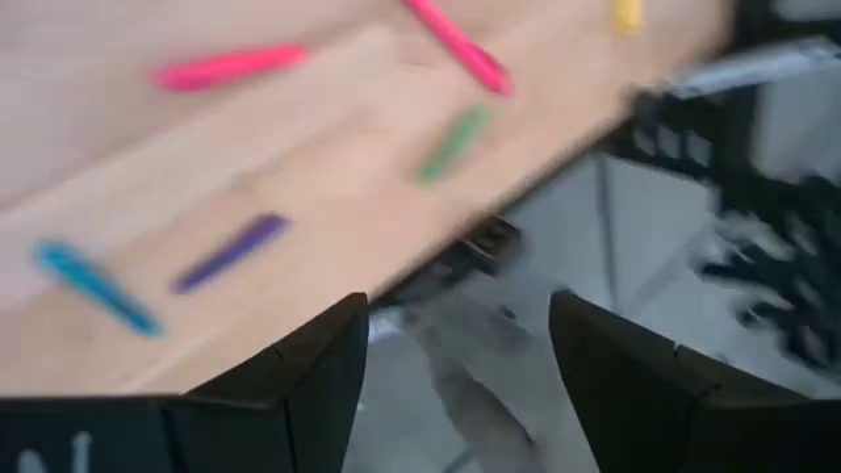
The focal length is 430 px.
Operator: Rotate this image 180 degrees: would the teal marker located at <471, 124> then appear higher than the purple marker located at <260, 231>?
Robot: no
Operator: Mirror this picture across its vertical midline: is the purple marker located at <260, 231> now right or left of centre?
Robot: right
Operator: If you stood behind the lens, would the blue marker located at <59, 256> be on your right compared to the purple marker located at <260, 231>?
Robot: no
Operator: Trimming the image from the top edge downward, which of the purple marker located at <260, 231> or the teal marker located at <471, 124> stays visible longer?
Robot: the purple marker
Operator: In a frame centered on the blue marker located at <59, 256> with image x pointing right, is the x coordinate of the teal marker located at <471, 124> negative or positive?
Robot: positive
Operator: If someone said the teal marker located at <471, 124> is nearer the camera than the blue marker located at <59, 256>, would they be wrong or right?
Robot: wrong
